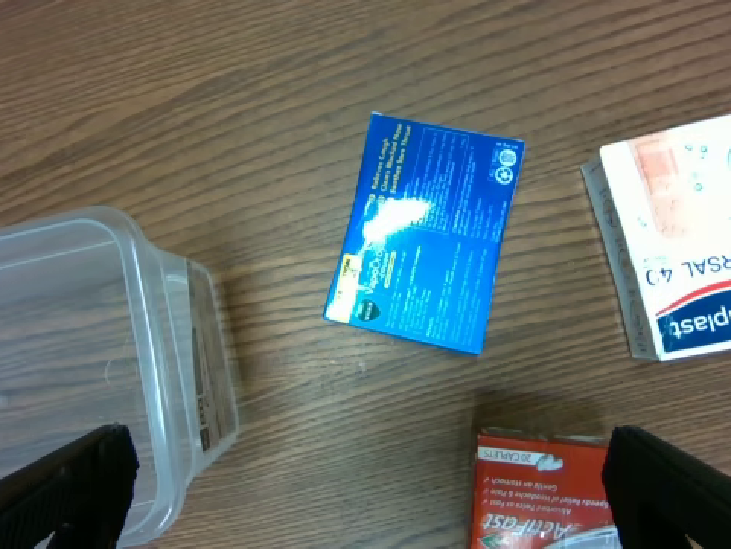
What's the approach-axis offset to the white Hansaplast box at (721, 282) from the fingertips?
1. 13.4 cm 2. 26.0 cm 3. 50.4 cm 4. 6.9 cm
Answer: 1. 13.4 cm
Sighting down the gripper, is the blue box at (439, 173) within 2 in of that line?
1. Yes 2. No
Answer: 1. Yes
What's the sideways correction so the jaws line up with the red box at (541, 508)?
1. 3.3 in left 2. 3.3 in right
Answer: 2. 3.3 in right
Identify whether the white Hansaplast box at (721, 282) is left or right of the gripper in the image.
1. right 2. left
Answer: 1. right
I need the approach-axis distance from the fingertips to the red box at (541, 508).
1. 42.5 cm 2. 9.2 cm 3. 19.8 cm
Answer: 2. 9.2 cm
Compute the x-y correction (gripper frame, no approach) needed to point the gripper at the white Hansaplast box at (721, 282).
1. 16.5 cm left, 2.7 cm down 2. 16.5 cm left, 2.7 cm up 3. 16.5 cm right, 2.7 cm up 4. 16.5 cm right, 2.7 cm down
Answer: 4. 16.5 cm right, 2.7 cm down
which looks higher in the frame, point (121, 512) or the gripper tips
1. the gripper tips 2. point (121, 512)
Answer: 1. the gripper tips
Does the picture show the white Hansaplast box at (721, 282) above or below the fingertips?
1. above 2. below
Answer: 1. above
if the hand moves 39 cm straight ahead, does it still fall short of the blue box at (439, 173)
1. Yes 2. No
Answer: 2. No
